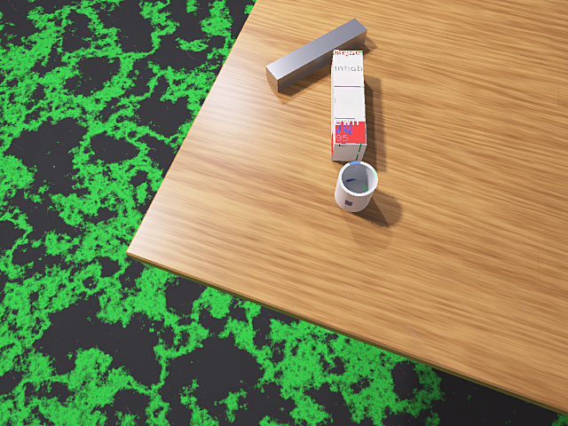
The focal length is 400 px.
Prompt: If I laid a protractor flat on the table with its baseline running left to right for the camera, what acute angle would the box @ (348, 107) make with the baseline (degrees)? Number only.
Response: 88

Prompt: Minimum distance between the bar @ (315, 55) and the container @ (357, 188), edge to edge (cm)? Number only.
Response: 14.0

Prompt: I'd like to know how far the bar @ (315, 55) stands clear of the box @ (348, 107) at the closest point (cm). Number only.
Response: 1.1

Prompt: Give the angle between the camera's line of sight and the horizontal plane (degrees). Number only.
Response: 68

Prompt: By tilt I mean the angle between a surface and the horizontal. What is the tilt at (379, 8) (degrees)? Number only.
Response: 0

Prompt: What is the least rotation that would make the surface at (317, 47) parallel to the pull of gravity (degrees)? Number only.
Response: 90

